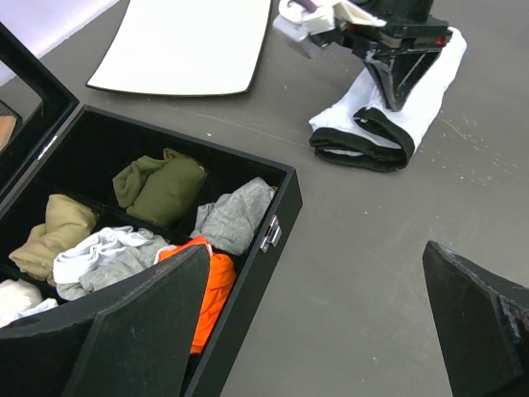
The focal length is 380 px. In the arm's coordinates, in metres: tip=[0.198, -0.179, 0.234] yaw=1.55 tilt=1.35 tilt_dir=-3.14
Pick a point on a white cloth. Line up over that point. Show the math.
White cloth: pixel (341, 139)
Spot straight below the gripper: (336, 334)
Offset right in the picture ≈ 0.011 m
Offset up in the picture ≈ 0.199 m
Picture right, in the arm's axes = (cos(yaw), sin(yaw)) = (cos(1.55), sin(1.55)) = (0.021, 1.000)
Picture up, in the arm's axes = (-sin(yaw), cos(yaw)) = (-1.000, 0.021)
Move = offset right × picture right + offset up × picture up = 0.011 × (0.021, 1.000) + 0.199 × (-1.000, 0.021) = (-0.199, 0.015) m
Goal = tip + move = (0.198, -0.179) + (-0.199, 0.015) = (-0.001, -0.164) m
Length of the move = √((-0.199)² + 0.015²) = 0.200 m
Lined up already (within 0.02 m)? 0.200 ≥ 0.02, so no
